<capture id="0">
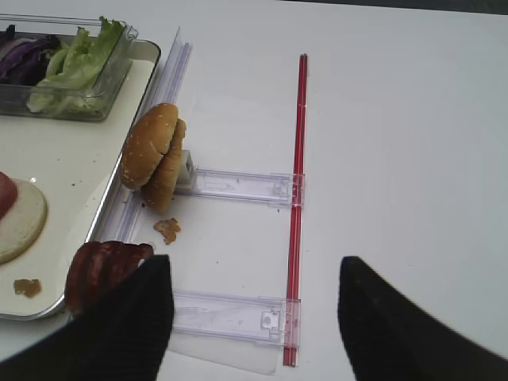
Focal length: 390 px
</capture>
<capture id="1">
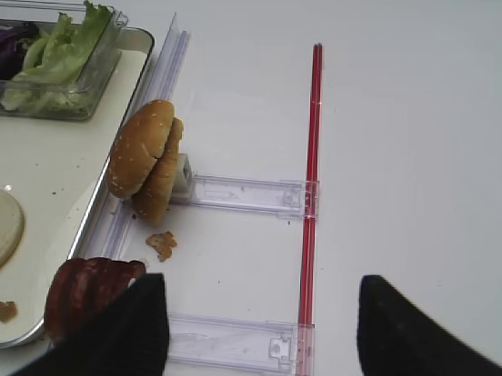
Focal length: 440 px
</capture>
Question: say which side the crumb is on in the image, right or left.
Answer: left

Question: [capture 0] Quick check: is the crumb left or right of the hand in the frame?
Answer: left

